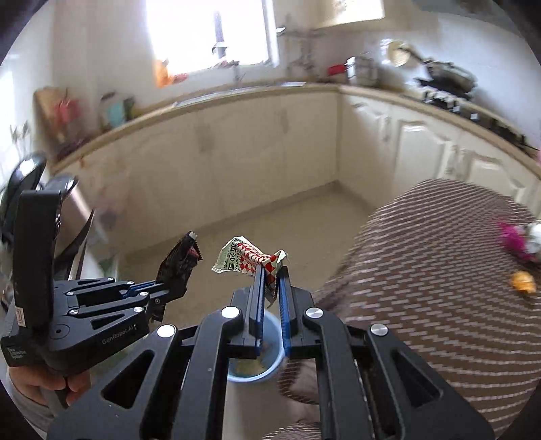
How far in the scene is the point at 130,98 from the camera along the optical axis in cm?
101.2

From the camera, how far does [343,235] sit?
1.188 meters

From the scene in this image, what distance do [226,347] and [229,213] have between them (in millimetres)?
1232

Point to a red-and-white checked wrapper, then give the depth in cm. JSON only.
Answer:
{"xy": [248, 258], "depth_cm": 14.6}

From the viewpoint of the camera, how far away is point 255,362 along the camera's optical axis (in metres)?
0.642

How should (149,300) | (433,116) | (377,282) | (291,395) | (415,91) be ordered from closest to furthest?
(149,300) → (377,282) → (291,395) → (433,116) → (415,91)

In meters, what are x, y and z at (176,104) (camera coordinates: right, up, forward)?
(-0.579, 0.724, 1.055)

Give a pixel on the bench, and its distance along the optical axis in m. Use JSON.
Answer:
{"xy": [439, 270], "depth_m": 0.153}

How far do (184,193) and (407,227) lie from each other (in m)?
1.072

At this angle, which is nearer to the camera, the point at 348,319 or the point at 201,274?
the point at 348,319

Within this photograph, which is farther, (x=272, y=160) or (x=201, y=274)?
(x=272, y=160)

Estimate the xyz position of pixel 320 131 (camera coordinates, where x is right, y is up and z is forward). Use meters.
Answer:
(0.321, 0.563, 1.210)

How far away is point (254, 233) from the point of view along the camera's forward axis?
1.269 meters

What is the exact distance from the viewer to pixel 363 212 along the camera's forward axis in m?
1.327

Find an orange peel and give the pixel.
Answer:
(523,283)

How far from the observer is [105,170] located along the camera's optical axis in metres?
0.750

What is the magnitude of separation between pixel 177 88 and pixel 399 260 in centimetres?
158.0

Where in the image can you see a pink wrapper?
(512, 236)

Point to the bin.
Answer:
[271, 363]

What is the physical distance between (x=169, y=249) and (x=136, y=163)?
0.582 metres

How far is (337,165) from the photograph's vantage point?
1433 millimetres

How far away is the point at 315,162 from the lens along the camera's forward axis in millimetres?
1341
